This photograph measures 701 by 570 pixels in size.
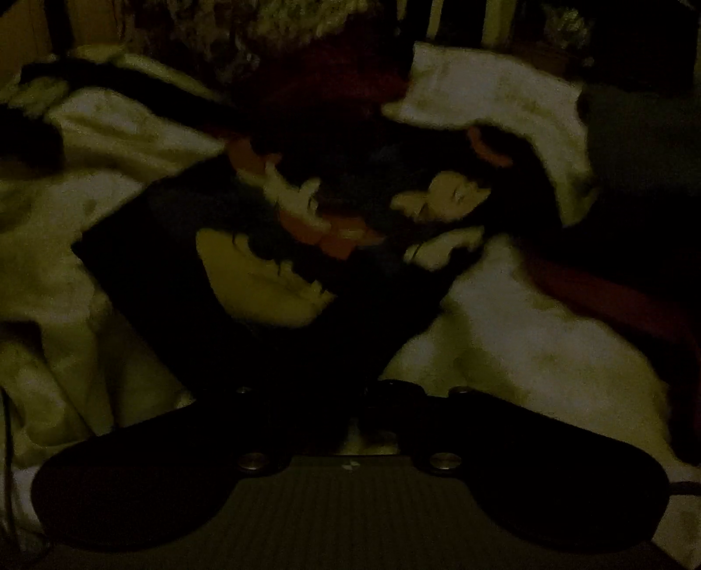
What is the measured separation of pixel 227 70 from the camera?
427 millimetres

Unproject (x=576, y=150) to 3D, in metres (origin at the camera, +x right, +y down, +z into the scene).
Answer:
(0.320, -0.199, 0.349)

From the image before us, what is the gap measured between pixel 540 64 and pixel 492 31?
366 mm

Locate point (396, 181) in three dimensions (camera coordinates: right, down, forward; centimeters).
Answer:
(4.7, -11.4, 32.7)

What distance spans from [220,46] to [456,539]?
0.611m

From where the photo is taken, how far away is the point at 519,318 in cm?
17.8

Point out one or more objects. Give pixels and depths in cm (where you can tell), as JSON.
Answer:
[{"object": "dark grey cloth", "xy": [639, 145]}, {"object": "dark red cloth", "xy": [332, 83], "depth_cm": 49.9}, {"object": "pale sheet", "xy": [517, 342]}, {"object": "dark small garment", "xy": [280, 280], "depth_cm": 20.5}]

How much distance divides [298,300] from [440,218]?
0.492 feet

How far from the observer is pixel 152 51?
0.368m

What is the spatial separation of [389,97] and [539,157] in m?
0.354

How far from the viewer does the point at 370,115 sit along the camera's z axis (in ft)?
1.478

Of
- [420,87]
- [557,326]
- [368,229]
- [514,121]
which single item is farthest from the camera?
[420,87]

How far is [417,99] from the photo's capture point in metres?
0.557

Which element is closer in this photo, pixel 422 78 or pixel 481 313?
pixel 481 313

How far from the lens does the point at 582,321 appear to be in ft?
0.509

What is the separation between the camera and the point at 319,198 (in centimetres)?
29.9

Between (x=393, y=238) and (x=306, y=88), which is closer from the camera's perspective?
(x=393, y=238)

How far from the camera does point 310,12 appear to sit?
462 millimetres
